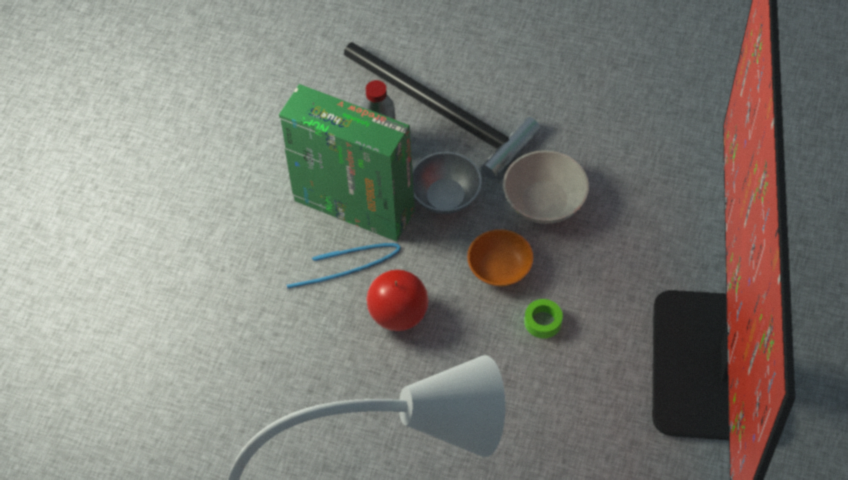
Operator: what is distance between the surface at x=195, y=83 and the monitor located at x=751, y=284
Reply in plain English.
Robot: Straight line: 0.98 meters.
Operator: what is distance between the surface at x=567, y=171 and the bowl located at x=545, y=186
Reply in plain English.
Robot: Straight line: 0.04 meters.
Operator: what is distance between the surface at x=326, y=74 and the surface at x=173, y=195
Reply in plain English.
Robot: Straight line: 0.31 meters.
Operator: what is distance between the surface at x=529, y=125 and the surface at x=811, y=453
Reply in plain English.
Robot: Straight line: 0.62 meters.
